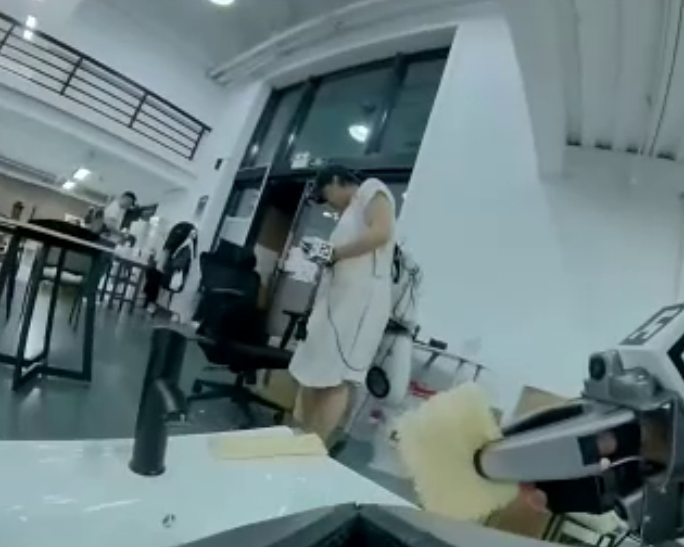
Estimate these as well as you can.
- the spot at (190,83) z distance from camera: 548 centimetres
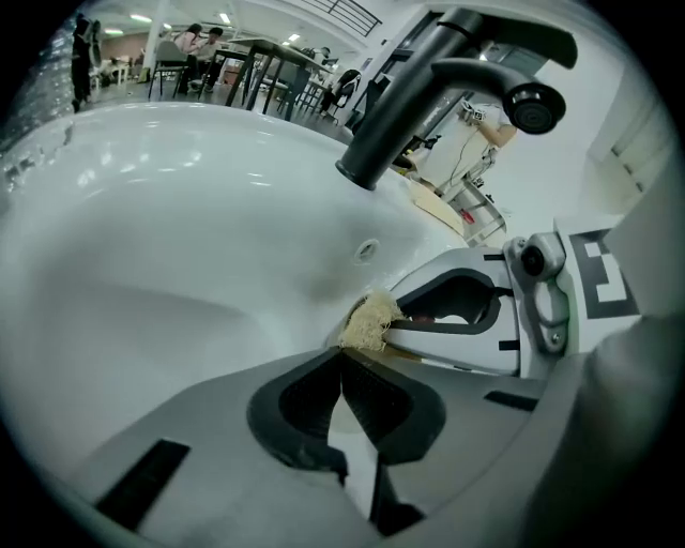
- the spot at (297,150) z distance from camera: 11 centimetres
